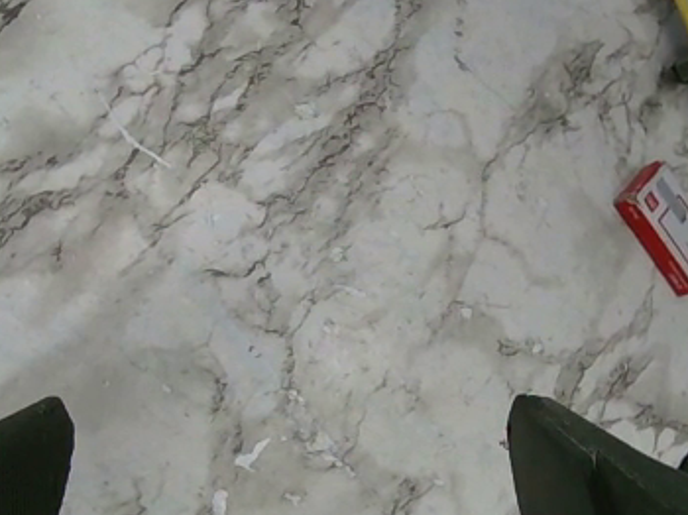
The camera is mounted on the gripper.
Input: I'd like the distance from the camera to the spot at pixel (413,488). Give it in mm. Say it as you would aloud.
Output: Three hundred forty-one millimetres
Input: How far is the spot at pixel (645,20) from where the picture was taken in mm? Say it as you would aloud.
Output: Four hundred ninety millimetres
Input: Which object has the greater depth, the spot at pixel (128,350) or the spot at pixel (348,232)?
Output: The spot at pixel (348,232)
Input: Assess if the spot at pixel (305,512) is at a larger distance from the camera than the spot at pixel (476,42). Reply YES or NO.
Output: NO
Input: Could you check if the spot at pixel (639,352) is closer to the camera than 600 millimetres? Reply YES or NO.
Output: YES
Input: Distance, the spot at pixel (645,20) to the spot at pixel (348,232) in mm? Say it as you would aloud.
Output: Two hundred sixty-five millimetres
